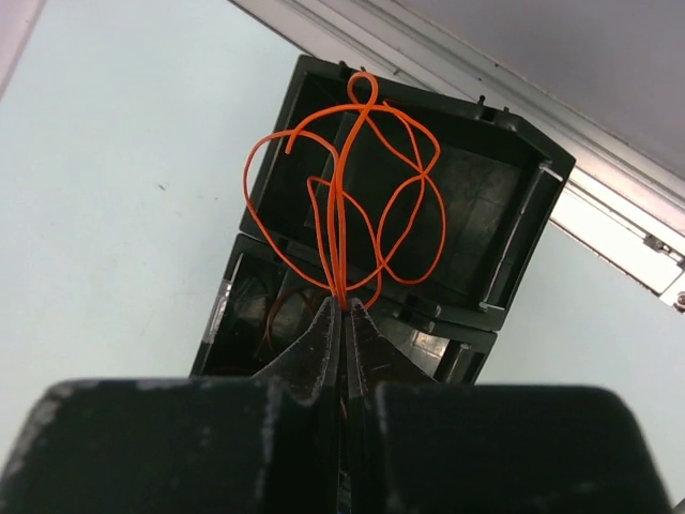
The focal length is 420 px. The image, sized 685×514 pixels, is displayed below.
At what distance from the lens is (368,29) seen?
0.353 meters

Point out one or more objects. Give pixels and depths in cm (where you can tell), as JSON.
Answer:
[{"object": "black box", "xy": [535, 193], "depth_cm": 25.4}, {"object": "bright orange-red cable", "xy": [343, 182]}, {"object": "brownish cable", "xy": [272, 312]}]

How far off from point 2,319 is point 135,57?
327 millimetres

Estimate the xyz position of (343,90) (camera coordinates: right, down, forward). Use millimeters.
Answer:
(-3, -107, 264)

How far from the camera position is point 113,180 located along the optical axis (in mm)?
408

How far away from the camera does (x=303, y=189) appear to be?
0.312m

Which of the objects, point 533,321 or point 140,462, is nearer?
point 140,462

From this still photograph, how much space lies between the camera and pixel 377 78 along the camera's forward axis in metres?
0.246

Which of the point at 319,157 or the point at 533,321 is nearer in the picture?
the point at 533,321

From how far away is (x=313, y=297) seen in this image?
341 mm

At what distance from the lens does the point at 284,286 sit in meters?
0.345

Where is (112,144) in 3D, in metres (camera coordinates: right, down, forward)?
(-0.231, -0.114, 0.408)

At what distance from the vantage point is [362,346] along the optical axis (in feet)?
0.324

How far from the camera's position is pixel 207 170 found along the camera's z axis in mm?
374

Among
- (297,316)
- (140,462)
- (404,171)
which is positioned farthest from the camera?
(297,316)

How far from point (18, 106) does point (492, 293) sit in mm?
520

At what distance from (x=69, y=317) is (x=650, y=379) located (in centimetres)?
51.6

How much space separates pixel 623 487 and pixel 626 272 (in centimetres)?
30.7
